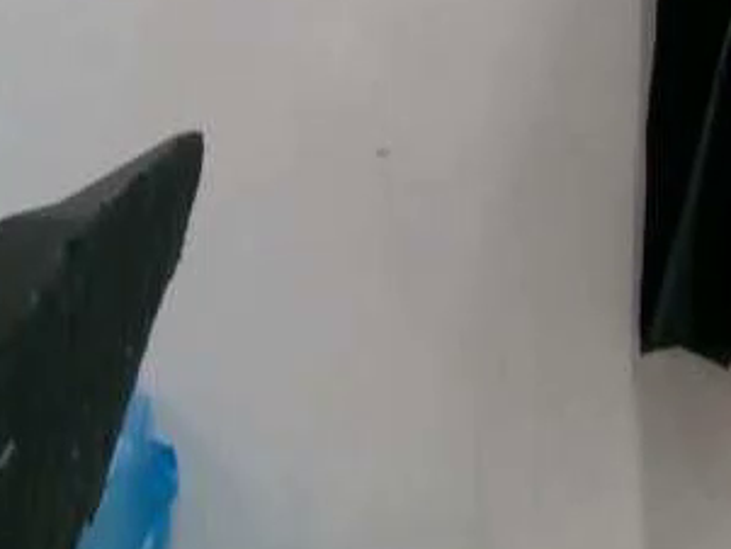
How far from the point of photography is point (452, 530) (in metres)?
0.617

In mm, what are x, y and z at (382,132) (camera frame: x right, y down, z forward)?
(13, -73, 543)

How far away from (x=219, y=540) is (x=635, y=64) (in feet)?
1.388

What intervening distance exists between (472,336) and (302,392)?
0.134 meters

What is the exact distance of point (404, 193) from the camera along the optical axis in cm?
55.2

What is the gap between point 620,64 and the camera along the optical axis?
1.642 ft

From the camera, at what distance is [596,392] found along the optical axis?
0.564m

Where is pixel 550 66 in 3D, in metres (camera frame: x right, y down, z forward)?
(0.124, -0.103, 0.511)

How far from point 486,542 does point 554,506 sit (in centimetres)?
5.7

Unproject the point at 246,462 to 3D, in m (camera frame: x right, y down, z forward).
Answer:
(-0.089, 0.108, 0.637)

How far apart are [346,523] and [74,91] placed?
1.031ft

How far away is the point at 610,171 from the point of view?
1.706ft

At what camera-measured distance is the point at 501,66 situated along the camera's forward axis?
0.517 meters

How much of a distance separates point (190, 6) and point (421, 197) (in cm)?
18.7

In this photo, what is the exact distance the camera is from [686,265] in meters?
0.458

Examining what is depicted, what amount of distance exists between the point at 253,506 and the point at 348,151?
23.2 centimetres

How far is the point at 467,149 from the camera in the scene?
1.759 ft

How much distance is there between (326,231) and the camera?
22.49 inches
